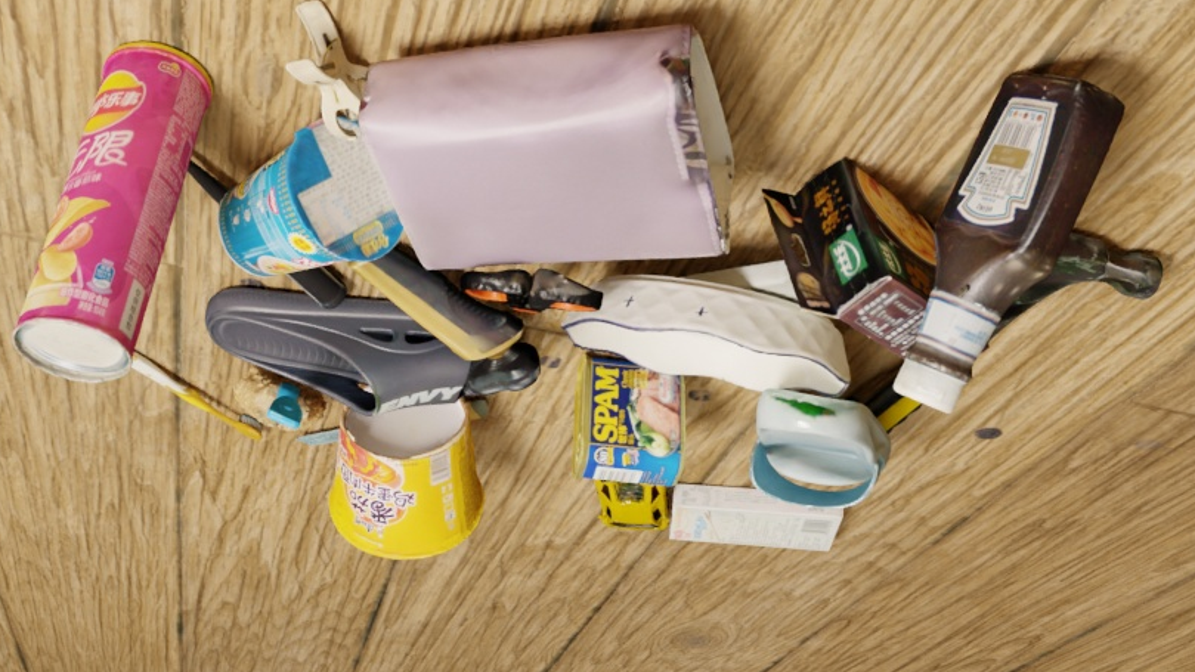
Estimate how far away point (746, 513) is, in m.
1.295
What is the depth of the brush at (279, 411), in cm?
109.5
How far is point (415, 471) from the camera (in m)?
1.111
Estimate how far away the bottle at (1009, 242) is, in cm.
76.9
